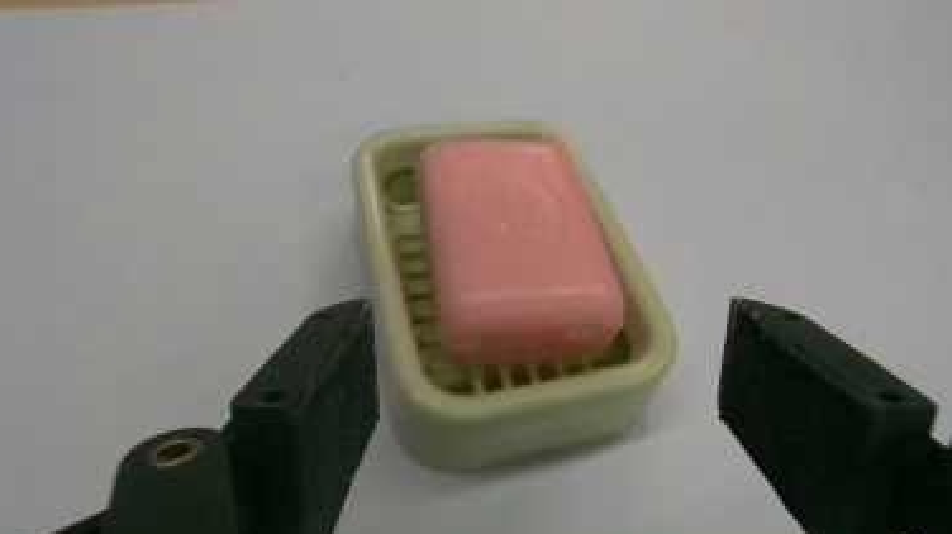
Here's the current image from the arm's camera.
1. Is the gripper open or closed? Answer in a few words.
It is open.
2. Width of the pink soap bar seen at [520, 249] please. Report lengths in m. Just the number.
0.052
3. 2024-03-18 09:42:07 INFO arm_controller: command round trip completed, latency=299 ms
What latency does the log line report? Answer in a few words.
299 ms
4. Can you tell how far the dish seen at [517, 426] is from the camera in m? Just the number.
0.150
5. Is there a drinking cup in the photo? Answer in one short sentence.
No, there is no drinking cup in the photo.
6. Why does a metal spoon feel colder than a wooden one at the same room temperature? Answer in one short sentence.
Metal conducts heat away from your hand faster than wood does.
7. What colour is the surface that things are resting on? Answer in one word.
White
